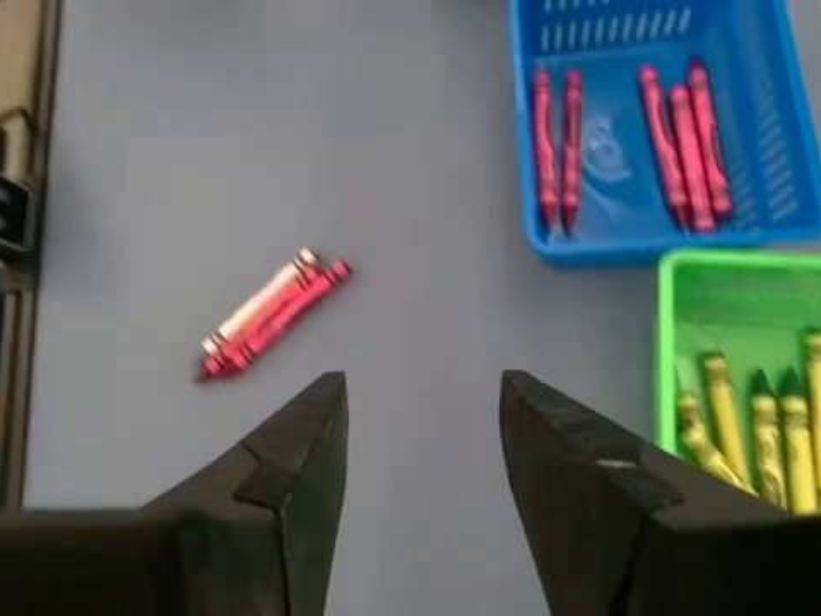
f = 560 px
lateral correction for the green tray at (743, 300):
Right
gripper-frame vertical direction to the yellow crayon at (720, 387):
Down
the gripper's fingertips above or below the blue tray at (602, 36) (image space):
Below
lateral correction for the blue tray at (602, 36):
Right
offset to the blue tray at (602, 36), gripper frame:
Right by 11.2 cm; up by 8.7 cm; forward by 23.1 cm
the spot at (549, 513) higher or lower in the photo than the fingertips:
Lower
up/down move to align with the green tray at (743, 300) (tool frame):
Down by 2.4 cm
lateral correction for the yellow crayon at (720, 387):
Right
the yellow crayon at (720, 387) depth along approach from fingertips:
11.8 cm
